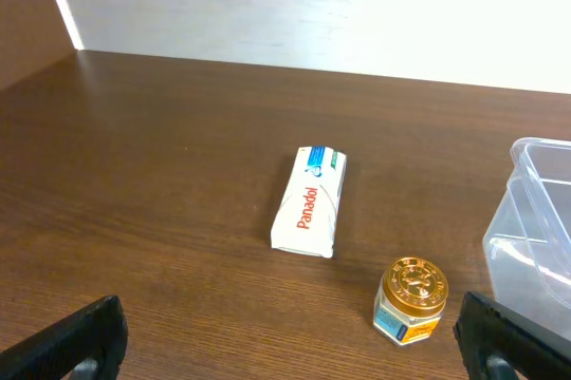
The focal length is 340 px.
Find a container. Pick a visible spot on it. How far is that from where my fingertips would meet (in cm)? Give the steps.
Where the fingertips would meet: at (291, 312), depth ≈ 9.5 cm
Container: at (410, 301), depth ≈ 20.6 cm
Forward = object depth - fingertip depth = 20.6 - 9.5 = 11.1 cm
Right of the fingertips ≈ 7.1 cm
Down from the fingertips ≈ 3.3 cm
Straight-line distance = √(forward² + right² + down²) = √(11.1² + 7.1² + 3.3²) = 13.6 cm
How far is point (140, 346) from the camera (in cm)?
23.2
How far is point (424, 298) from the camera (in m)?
0.21
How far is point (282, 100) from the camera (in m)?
0.50
